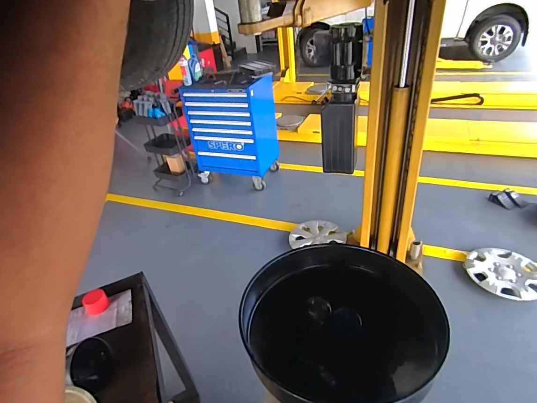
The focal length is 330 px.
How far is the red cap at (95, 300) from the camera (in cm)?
105.2
